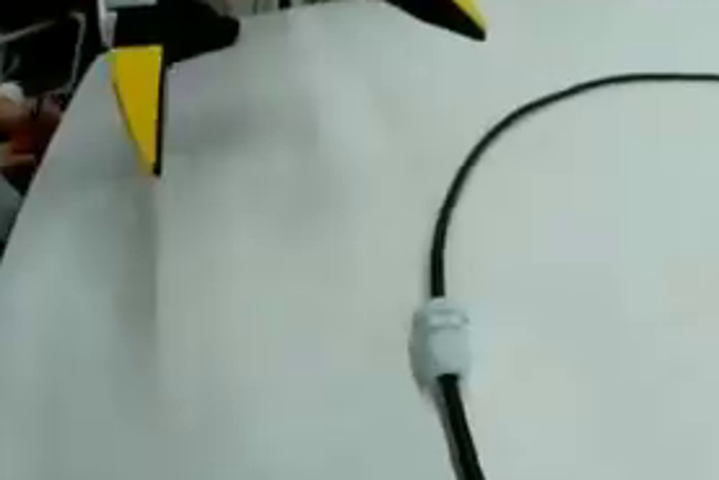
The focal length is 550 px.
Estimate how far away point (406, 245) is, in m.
0.27
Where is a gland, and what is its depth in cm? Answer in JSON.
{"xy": [434, 341], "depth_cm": 21.4}
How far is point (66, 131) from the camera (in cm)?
37.2
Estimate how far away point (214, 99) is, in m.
0.39
